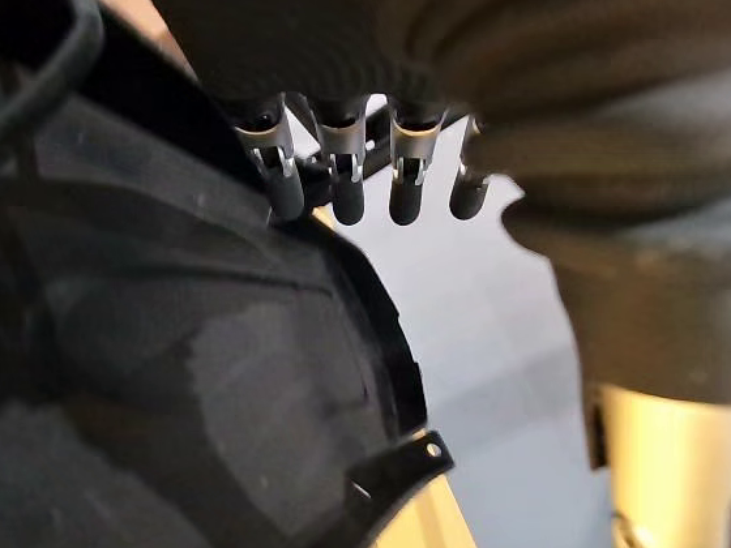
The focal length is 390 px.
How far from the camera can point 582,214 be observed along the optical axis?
67mm

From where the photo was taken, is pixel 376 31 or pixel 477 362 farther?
pixel 477 362

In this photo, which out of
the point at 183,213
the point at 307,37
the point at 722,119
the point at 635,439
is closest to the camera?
the point at 722,119

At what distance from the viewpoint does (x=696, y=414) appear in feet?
0.27

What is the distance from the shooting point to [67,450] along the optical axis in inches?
4.14

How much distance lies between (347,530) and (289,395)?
0.197ft

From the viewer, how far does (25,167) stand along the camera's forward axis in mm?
123

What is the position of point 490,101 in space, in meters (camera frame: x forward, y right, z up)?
(0.065, 0.021, 0.028)

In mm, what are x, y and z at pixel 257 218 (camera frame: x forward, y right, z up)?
(206, -56, 29)

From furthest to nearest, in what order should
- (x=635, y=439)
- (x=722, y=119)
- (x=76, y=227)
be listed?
(x=76, y=227) > (x=635, y=439) > (x=722, y=119)

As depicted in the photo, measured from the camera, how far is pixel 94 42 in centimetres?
12.8

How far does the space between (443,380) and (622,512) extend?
0.44 meters

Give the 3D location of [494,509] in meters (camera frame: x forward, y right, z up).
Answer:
(0.494, 0.162, -0.298)

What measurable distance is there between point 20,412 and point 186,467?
50 mm

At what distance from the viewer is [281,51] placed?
74 mm

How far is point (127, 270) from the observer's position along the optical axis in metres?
0.14

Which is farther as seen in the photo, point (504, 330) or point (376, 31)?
point (504, 330)

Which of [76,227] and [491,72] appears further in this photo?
[76,227]

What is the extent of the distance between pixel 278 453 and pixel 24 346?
3.73 inches

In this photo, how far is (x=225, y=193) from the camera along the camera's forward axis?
0.626ft

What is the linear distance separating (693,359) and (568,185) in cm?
4.1

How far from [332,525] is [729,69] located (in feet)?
0.59

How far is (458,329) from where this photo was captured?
0.56 metres
